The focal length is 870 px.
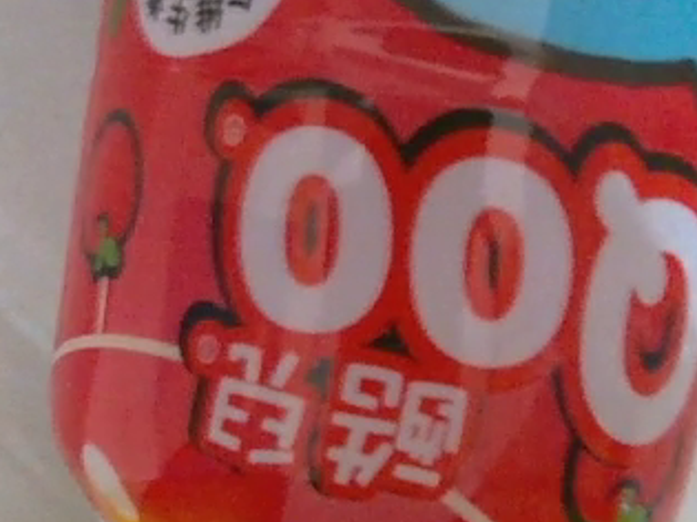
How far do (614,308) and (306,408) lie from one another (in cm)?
2.5

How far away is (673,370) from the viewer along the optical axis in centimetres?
7.3

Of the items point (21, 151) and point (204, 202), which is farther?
point (21, 151)

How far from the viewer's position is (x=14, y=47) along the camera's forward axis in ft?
0.36

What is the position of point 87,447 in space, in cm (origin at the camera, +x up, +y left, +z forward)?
(-1.7, 2.3, 7.5)

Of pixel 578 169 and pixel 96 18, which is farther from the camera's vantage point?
pixel 96 18

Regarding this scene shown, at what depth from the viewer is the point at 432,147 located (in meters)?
0.07

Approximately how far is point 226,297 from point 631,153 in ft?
0.11

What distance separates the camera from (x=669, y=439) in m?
0.07

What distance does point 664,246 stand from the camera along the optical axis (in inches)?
2.77

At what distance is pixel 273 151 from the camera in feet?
0.22

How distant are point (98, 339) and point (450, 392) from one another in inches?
1.22

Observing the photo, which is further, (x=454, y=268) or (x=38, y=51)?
(x=38, y=51)

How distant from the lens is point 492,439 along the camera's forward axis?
0.07 meters

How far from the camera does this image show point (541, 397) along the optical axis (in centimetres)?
6.8

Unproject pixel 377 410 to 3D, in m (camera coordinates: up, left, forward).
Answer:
(-0.012, -0.002, 0.068)

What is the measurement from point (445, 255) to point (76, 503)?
0.235ft

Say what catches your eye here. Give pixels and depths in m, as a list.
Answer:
- red bottle (410, 215): 0.066 m
